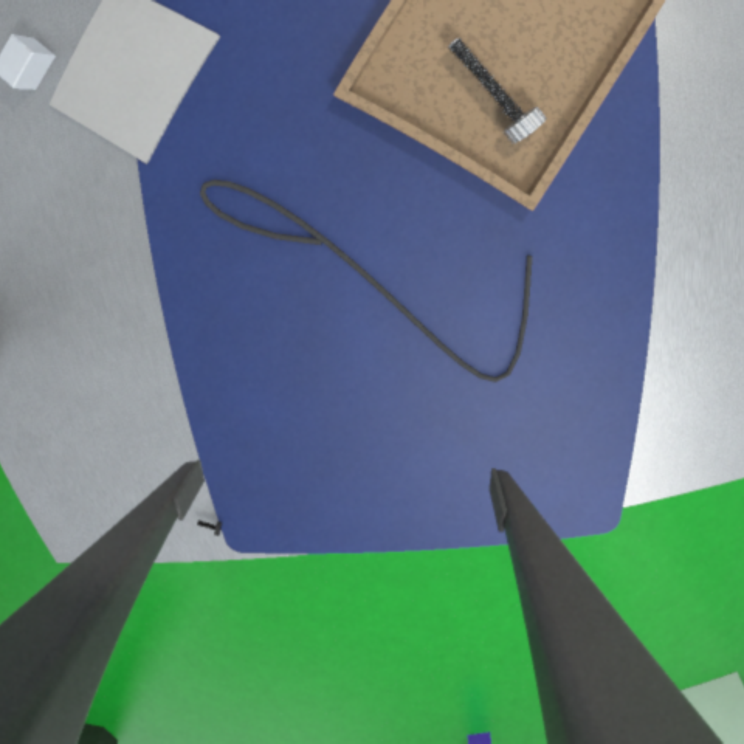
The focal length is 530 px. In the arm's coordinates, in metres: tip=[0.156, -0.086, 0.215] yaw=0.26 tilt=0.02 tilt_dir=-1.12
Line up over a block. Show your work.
Block: pixel (24, 62)
Where the gripper would land: (384, 249)
Offset right in the image ≈ -0.263 m
Offset up in the image ≈ 0.162 m
Image right, in the arm's axes = (cos(yaw), sin(yaw)) = (cos(0.26), sin(0.26)) = (0.966, 0.257)
Image up, in the arm's axes = (-sin(yaw), cos(yaw)) = (-0.257, 0.966)
Move = offset right × image right + offset up × image up = -0.263 × (0.966, 0.257) + 0.162 × (-0.257, 0.966) = (-0.296, 0.089) m
Goal = tip + move = (0.156, -0.086) + (-0.296, 0.089) = (-0.140, 0.003) m
Length of the move = √((-0.296)² + 0.089²) = 0.309 m
Already lined up (within 0.02 m)? 0.309 ≥ 0.02, so no
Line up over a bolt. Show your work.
Bolt: pixel (512, 110)
Where the gripper would land: (384, 249)
Offset right in the image ≈ 0.081 m
Offset up in the image ≈ 0.098 m
Image right, in the arm's axes = (cos(yaw), sin(yaw)) = (cos(0.26), sin(0.26)) = (0.966, 0.257)
Image up, in the arm's axes = (-sin(yaw), cos(yaw)) = (-0.257, 0.966)
Move = offset right × image right + offset up × image up = 0.081 × (0.966, 0.257) + 0.098 × (-0.257, 0.966) = (0.053, 0.115) m
Goal = tip + move = (0.156, -0.086) + (0.053, 0.115) = (0.209, 0.029) m
Length of the move = √(0.053² + 0.115²) = 0.127 m
Already lined up (within 0.02 m)? 0.127 ≥ 0.02, so no
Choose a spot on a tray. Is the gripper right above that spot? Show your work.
Tray: pixel (513, 48)
Where the gripper would land: (384, 249)
Offset right in the image ≈ 0.085 m
Offset up in the image ≈ 0.144 m
Image right, in the arm's axes = (cos(yaw), sin(yaw)) = (cos(0.26), sin(0.26)) = (0.966, 0.257)
Image up, in the arm's axes = (-sin(yaw), cos(yaw)) = (-0.257, 0.966)
Move = offset right × image right + offset up × image up = 0.085 × (0.966, 0.257) + 0.144 × (-0.257, 0.966) = (0.045, 0.161) m
Goal = tip + move = (0.156, -0.086) + (0.045, 0.161) = (0.201, 0.075) m
Length of the move = √(0.045² + 0.161²) = 0.167 m
Lined up (within 0.02 m)? 0.167 ≥ 0.02, so no
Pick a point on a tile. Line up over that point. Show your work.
Tile: pixel (132, 72)
Where the gripper would land: (384, 249)
Offset right in the image ≈ -0.181 m
Offset up in the image ≈ 0.140 m
Image right, in the arm's axes = (cos(yaw), sin(yaw)) = (cos(0.26), sin(0.26)) = (0.966, 0.257)
Image up, in the arm's axes = (-sin(yaw), cos(yaw)) = (-0.257, 0.966)
Move = offset right × image right + offset up × image up = -0.181 × (0.966, 0.257) + 0.140 × (-0.257, 0.966) = (-0.211, 0.089) m
Goal = tip + move = (0.156, -0.086) + (-0.211, 0.089) = (-0.055, 0.003) m
Length of the move = √((-0.211)² + 0.089²) = 0.229 m
Already lined up (within 0.02 m)? 0.229 ≥ 0.02, so no
